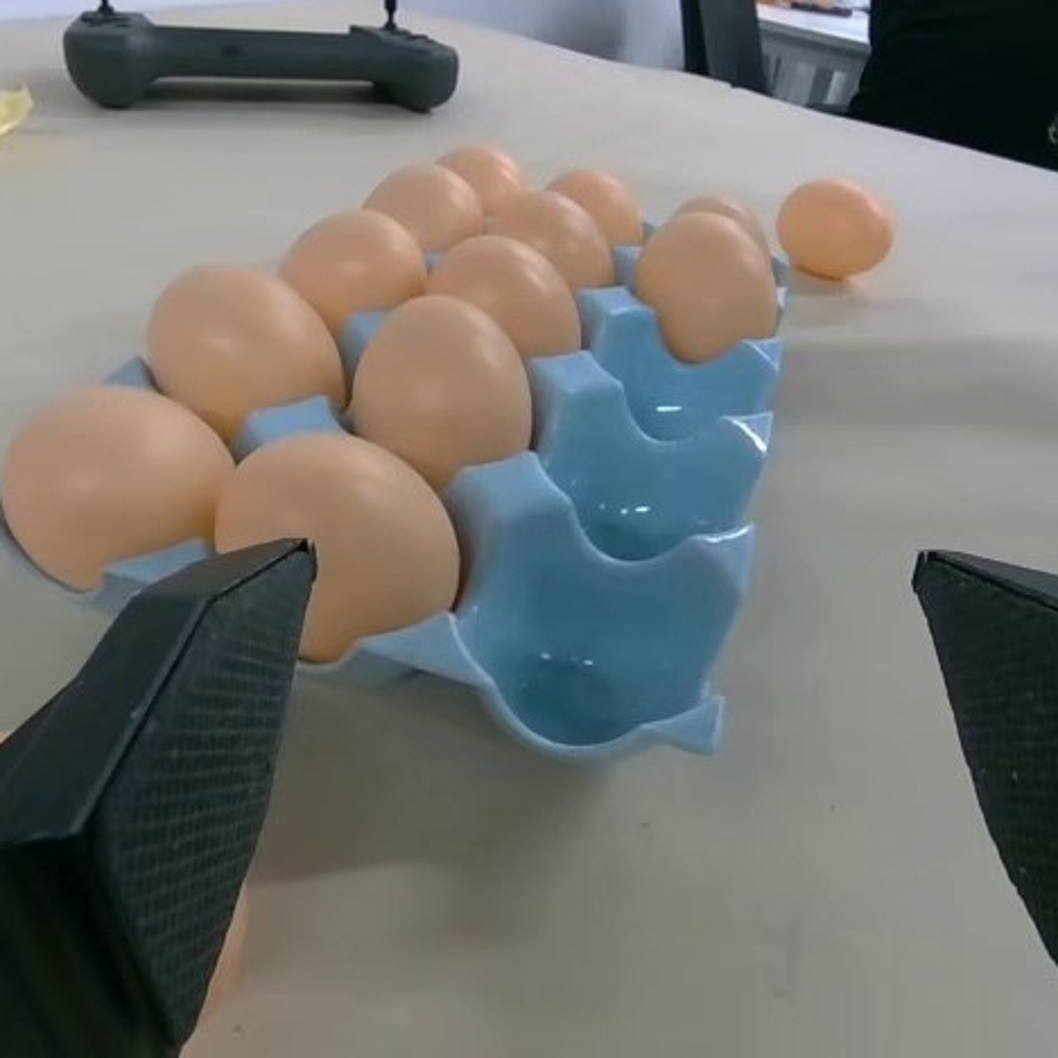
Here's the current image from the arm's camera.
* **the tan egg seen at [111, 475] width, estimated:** 3.8 cm
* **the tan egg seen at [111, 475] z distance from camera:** 15.3 cm
